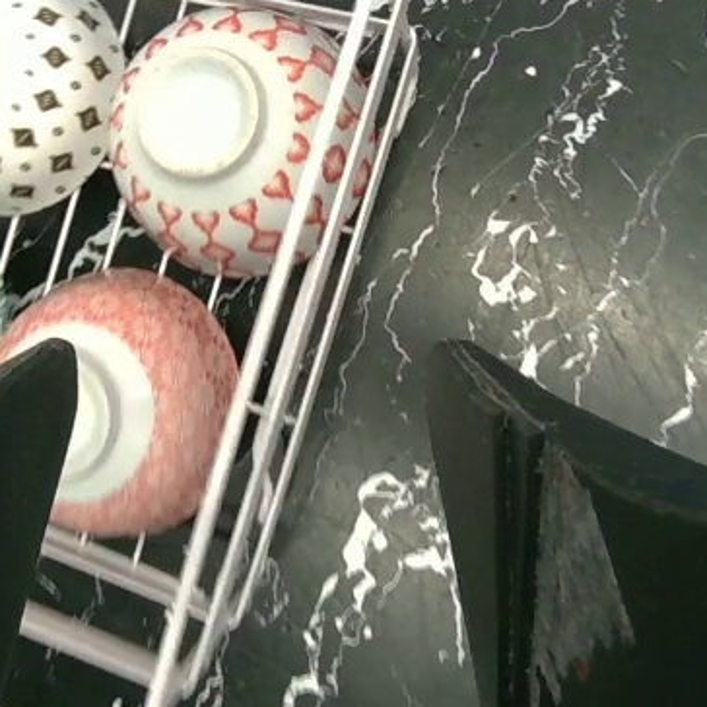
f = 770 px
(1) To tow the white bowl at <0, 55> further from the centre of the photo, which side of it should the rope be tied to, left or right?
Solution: left
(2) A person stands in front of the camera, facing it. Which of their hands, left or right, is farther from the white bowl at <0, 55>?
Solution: left
